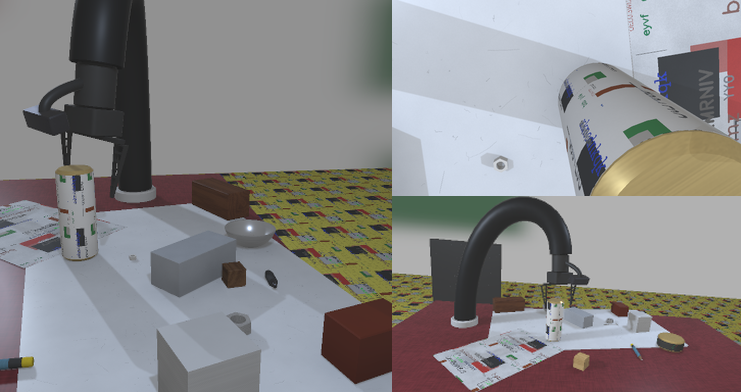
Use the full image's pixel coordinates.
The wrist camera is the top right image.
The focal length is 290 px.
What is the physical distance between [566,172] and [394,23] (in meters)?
0.153

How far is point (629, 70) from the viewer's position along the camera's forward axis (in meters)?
0.201

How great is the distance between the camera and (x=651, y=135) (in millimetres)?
74

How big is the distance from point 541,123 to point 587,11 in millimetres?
83

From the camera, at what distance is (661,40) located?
197mm

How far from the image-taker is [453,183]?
8.33 inches

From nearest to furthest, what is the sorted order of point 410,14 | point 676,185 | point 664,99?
point 676,185 → point 664,99 → point 410,14

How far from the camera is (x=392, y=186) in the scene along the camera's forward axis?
0.683 feet

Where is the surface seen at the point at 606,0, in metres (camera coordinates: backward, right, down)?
(-0.188, 0.026, -0.063)

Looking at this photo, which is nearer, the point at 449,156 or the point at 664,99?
the point at 664,99

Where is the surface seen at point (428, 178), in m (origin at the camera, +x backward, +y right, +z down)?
(-0.209, -0.099, 0.058)

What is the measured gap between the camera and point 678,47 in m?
0.199

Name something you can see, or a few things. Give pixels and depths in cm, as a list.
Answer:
- can [640, 140]: 7.3 cm
- nut [500, 167]: 20.9 cm

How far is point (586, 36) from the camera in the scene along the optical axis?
0.193 m

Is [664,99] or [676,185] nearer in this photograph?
[676,185]

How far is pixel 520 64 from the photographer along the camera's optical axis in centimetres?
19.3

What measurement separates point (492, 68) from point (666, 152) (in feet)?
0.482

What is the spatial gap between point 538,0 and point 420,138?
4.86 inches
